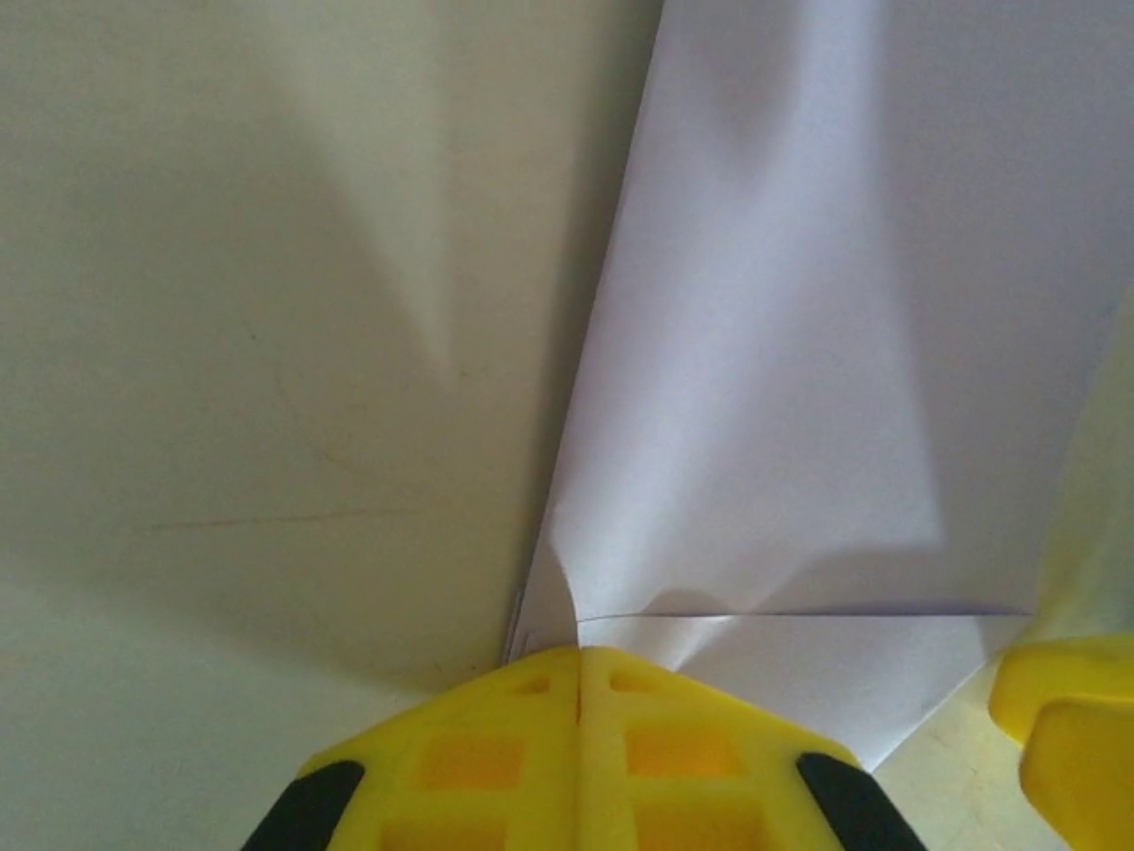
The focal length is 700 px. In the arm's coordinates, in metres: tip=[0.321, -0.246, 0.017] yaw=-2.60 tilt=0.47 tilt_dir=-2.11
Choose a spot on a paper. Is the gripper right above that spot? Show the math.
Paper: at (833, 355)
Going straight down, the gripper lands at: (577, 680)
Gap right in the image ≈ 0.039 m
Gap up in the image ≈ 0.042 m
Image right, in the arm's axes = (cos(yaw), sin(yaw)) = (cos(-2.60), sin(-2.60)) = (-0.857, -0.516)
Image up, in the arm's axes = (-sin(yaw), cos(yaw)) = (0.516, -0.857)
Move = gap right × image right + gap up × image up = 0.039 × (-0.857, -0.516) + 0.042 × (0.516, -0.857) = (-0.012, -0.056) m
Goal = tip + move = (0.321, -0.246) + (-0.012, -0.056) = (0.309, -0.302) m
Length of the move = √((-0.012)² + (-0.056)²) = 0.057 m
Lined up (within 0.02 m)? 0.057 ≥ 0.02, so no
